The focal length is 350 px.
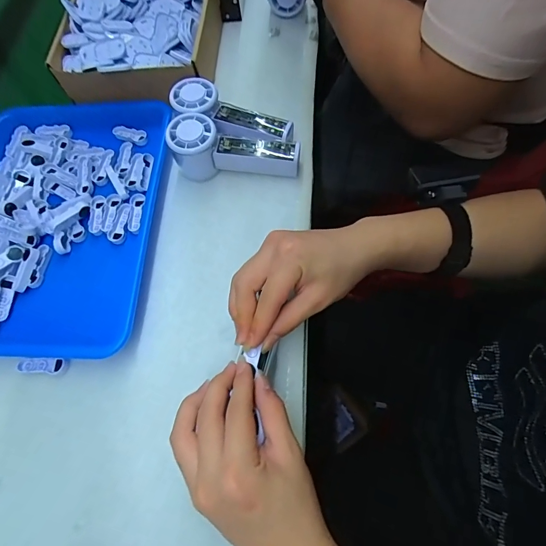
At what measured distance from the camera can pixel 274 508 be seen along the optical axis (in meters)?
0.23

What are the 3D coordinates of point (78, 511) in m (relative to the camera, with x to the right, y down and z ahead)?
(-0.174, 0.213, 0.313)

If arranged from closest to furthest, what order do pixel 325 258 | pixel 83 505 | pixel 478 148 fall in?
pixel 325 258, pixel 83 505, pixel 478 148

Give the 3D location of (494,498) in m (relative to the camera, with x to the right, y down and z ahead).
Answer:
(0.205, 0.209, 0.325)

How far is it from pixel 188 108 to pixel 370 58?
0.708ft

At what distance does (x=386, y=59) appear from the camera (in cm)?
38.2

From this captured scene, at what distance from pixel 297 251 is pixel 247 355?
98 millimetres

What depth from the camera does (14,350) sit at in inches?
13.76

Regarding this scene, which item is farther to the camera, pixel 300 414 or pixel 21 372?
pixel 21 372

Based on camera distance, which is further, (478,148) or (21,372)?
(478,148)

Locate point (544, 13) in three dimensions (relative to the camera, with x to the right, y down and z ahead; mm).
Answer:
(209, -200, 270)

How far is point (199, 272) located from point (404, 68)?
0.31m

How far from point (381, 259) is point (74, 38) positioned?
0.50 meters

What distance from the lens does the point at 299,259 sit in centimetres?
27.7

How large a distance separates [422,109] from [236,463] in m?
0.38

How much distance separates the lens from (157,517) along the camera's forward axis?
0.31 m

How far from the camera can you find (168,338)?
1.208 feet

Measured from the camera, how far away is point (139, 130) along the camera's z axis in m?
0.47

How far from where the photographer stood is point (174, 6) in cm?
50.0

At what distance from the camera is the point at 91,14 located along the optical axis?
0.48m

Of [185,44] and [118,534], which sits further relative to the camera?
[185,44]

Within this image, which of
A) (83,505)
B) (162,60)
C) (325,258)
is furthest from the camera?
(162,60)

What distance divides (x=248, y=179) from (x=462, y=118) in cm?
24.1
